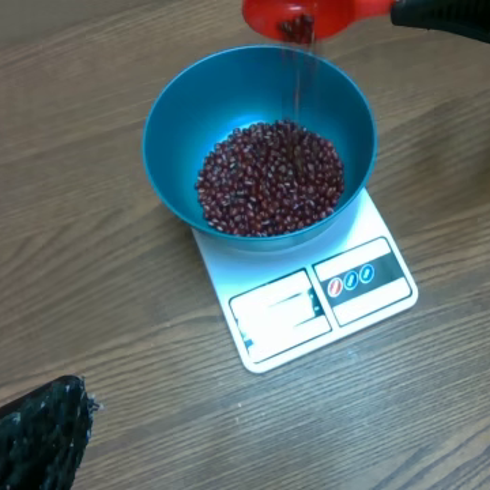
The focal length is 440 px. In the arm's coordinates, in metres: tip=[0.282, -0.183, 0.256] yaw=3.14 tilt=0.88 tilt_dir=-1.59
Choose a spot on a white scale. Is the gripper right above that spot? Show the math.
White scale: pixel (305, 293)
Where the gripper would land: (295, 433)
Error right in the picture: about 0.007 m
Error up in the picture: about 0.104 m
Picture right, in the arm's axes = (cos(yaw), sin(yaw)) = (cos(3.14), sin(3.14)) = (-1.000, 0.002)
Picture up, in the arm's axes = (-sin(yaw), cos(yaw)) = (-0.002, -1.000)
Move = error right * picture right + error up * picture up = 0.007 * (-1.000, 0.002) + 0.104 * (-0.002, -1.000) = (-0.007, -0.104) m
Goal = tip + move = (0.282, -0.183) + (-0.007, -0.104) = (0.275, -0.287) m
Length of the move = sqrt((-0.007)^2 + (-0.104)^2) = 0.104 m
Lined up (within 0.02 m)? 0.104 >= 0.02, so no
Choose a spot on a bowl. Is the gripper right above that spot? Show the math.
Bowl: pixel (229, 93)
Where the gripper would land: (295, 433)
Error right in the picture: about -0.059 m
Error up in the picture: about 0.259 m
Picture right, in the arm's axes = (cos(yaw), sin(yaw)) = (cos(3.14), sin(3.14)) = (-1.000, 0.002)
Picture up, in the arm's axes = (-sin(yaw), cos(yaw)) = (-0.002, -1.000)
Move = error right * picture right + error up * picture up = -0.059 * (-1.000, 0.002) + 0.259 * (-0.002, -1.000) = (0.058, -0.259) m
Goal = tip + move = (0.282, -0.183) + (0.058, -0.259) = (0.340, -0.442) m
Length of the move = sqrt(0.058^2 + (-0.259)^2) = 0.265 m
Lined up (within 0.02 m)? 0.265 >= 0.02, so no
